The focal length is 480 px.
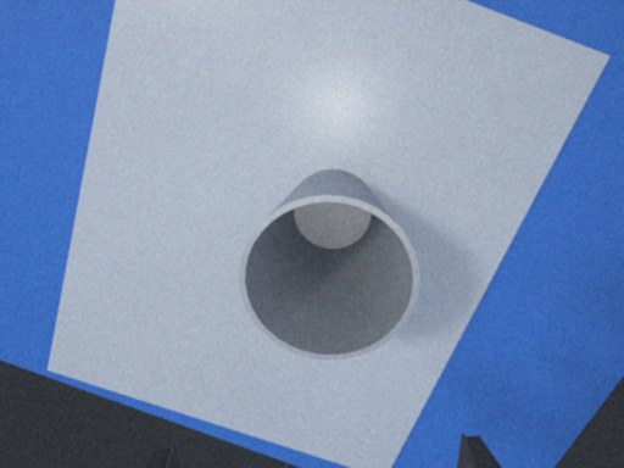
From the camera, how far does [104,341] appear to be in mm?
369

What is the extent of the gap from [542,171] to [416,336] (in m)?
0.14

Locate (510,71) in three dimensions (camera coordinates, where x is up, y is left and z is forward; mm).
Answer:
(98, -119, 288)

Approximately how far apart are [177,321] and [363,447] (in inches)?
7.14

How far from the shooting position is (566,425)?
0.37 meters

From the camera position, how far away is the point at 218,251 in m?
0.34

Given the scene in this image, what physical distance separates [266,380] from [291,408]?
0.03 metres

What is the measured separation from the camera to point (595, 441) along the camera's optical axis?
1.22 meters

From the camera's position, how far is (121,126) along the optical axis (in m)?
0.31

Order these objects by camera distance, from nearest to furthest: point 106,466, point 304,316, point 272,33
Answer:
point 304,316 → point 272,33 → point 106,466

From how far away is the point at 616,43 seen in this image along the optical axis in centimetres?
28.2

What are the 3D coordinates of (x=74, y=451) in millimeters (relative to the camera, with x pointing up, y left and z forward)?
(-604, 658, 1333)

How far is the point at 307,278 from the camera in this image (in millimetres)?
287

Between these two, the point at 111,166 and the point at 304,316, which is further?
the point at 111,166

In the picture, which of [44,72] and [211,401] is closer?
[44,72]

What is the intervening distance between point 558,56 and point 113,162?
0.29 m

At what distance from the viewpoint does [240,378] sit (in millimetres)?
373
